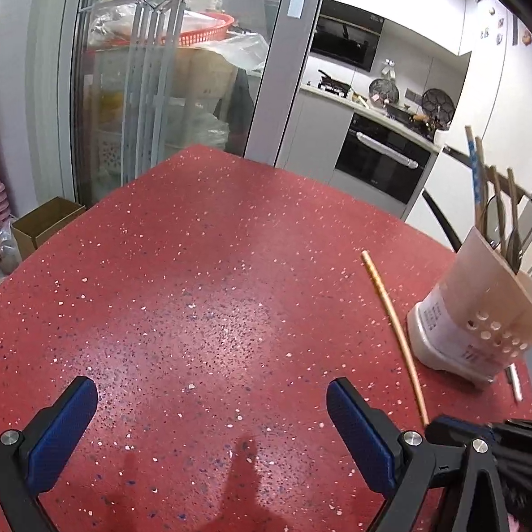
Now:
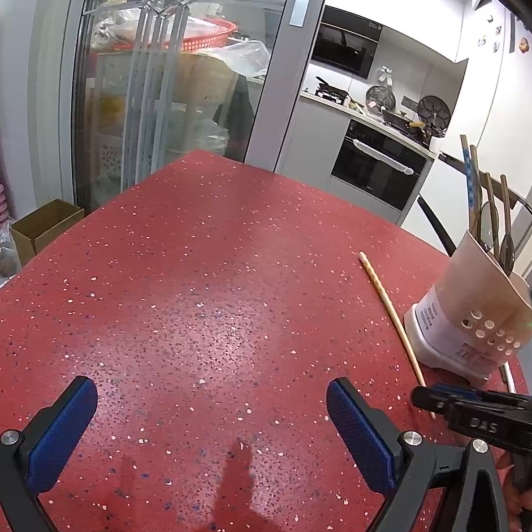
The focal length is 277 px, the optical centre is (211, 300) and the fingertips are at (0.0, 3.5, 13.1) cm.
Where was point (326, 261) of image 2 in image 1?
[326, 257]
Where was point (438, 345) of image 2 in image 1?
[442, 347]
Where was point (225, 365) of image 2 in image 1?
[216, 369]
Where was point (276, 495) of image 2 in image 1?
[265, 505]
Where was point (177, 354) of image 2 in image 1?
[167, 358]
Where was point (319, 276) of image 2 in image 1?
[319, 274]
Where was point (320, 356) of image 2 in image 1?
[317, 359]
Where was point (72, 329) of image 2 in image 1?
[62, 332]
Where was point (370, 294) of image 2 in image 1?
[372, 292]
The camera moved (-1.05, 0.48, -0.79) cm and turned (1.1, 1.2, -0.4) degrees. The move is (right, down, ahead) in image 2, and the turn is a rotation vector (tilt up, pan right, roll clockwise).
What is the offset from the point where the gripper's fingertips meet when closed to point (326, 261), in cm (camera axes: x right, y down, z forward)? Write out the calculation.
Match in image 1: (326, 257)
Lens distortion: small
Corrected for the turn = (326, 257) rotated by (-1.1, -1.2, 0.4) degrees = (319, 264)
Disparity in x = 319 - 326 = -7 px, too small to triangulate
Depth ≈ 31.6 cm
Right of the camera ≈ 14.0 cm
Down from the camera ≈ -4.8 cm
Offset = (right, down, depth) - fingertips = (14.0, -4.8, 31.6) - (0.0, 3.5, 13.1) = (14.0, -8.3, 18.5) cm
Between the fingers? no
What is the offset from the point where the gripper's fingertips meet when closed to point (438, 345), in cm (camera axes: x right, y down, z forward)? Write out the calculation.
Match in image 1: (442, 347)
Lens distortion: too large to triangulate
Depth ≈ 20.4 cm
Right of the camera ≈ 22.5 cm
Down from the camera ≈ 4.5 cm
Offset = (right, down, depth) - fingertips = (22.5, 4.5, 20.4) - (0.0, 3.5, 13.1) = (22.5, 1.0, 7.3) cm
Between the fingers? no
